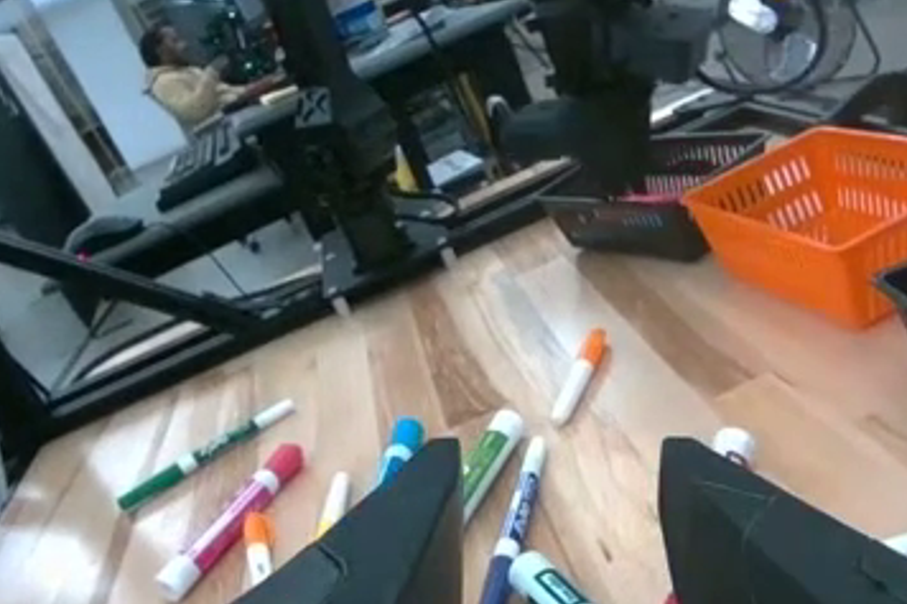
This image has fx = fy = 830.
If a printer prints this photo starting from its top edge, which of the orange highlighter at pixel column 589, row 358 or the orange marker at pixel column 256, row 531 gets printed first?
The orange highlighter
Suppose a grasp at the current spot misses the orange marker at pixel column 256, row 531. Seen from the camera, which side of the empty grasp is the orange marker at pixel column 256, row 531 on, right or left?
Left
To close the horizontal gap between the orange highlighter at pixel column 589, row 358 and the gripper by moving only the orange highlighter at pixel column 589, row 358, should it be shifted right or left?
Left
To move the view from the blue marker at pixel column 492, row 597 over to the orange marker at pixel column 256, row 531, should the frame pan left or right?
Left
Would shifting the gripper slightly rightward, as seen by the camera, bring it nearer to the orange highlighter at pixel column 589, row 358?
Yes
